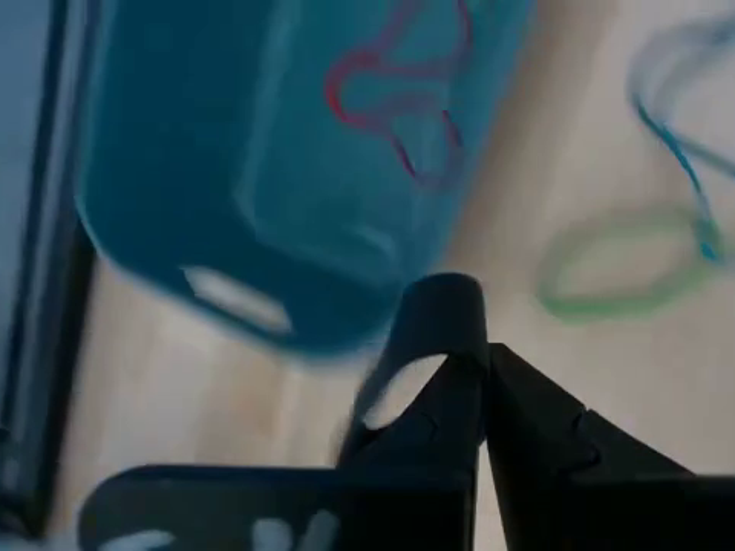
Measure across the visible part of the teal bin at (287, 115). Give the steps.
Actual size ≈ 15.5 cm
Edges: (78, 177), (470, 177)
Apparent size = 470 - 78 = 392 px
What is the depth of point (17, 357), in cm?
32.4
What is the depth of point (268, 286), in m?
0.22
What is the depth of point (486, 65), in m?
0.21
